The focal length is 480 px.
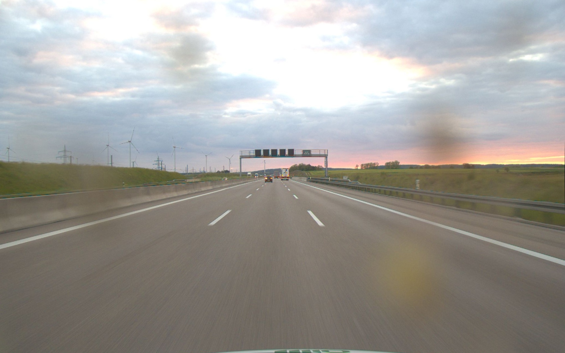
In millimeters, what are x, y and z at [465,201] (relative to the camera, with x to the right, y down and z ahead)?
(9233, 1390, 24598)

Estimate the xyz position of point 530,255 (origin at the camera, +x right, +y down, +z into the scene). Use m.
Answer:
(4.80, 1.53, 9.38)

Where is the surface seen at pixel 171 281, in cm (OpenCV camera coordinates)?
(-166, 147, 679)

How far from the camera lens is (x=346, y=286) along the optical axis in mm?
6589

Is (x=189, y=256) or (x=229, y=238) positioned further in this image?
(x=229, y=238)

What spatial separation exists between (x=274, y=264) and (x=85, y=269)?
120 inches

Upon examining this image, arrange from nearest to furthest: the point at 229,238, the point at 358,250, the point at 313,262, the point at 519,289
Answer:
the point at 519,289 → the point at 313,262 → the point at 358,250 → the point at 229,238

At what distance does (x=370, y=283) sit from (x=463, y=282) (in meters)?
1.38

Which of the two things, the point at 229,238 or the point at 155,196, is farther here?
the point at 155,196

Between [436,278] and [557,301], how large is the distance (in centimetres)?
171

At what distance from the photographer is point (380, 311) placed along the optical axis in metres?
5.34

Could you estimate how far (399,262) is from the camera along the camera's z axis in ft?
27.8

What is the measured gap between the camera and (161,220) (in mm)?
15847

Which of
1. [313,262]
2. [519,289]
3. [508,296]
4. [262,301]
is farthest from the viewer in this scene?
[313,262]

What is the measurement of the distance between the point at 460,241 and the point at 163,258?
6.96 m

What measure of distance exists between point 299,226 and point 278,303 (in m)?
8.50

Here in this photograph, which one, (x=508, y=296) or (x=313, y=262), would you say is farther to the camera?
(x=313, y=262)

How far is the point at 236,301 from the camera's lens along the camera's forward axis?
19.2ft

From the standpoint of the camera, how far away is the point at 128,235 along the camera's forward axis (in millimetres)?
11833

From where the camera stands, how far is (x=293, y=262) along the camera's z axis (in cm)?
837

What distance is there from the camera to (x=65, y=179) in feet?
219

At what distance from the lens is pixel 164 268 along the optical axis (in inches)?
305

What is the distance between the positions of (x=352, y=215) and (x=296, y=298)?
514 inches
